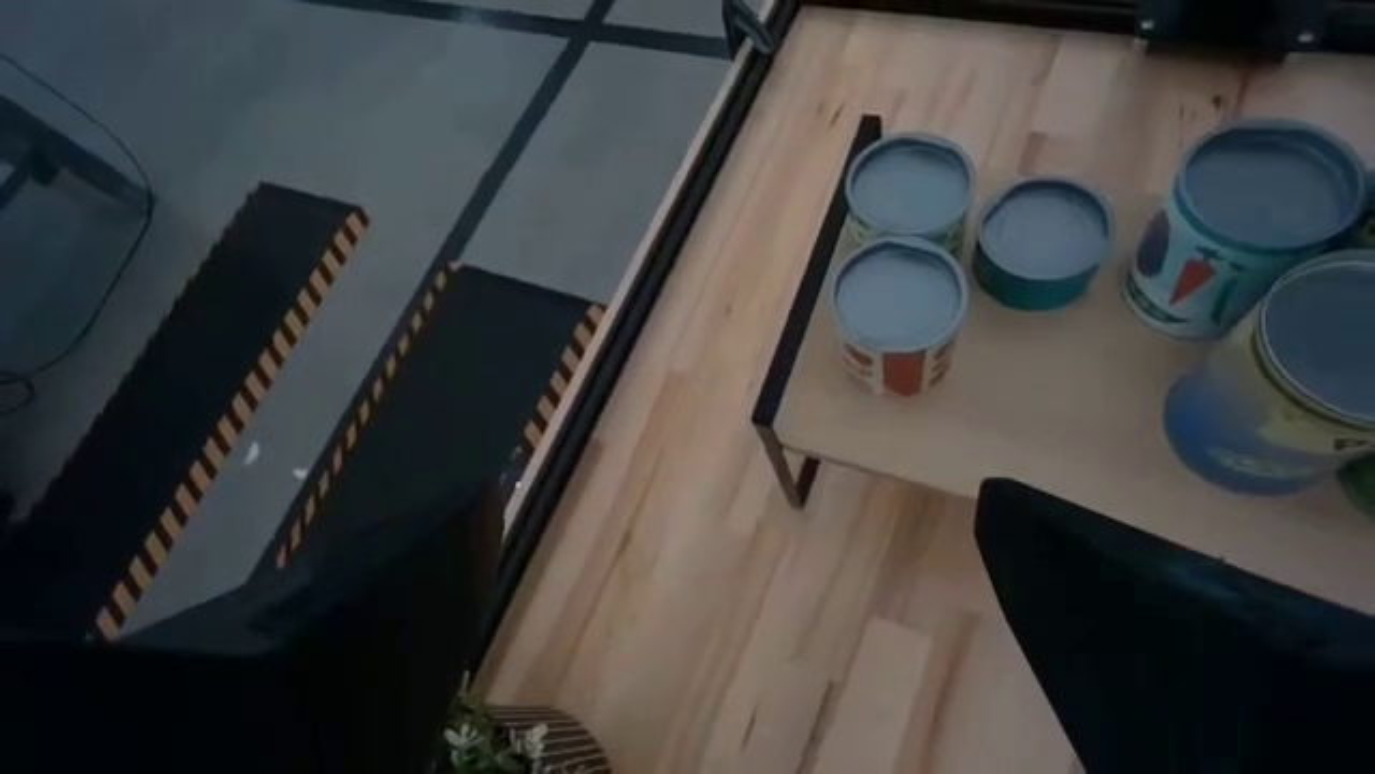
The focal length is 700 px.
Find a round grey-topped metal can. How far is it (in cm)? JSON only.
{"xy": [909, 179], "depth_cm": 36.4}
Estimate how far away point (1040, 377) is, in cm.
36.0
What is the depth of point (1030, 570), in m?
0.093
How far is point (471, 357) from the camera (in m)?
1.691
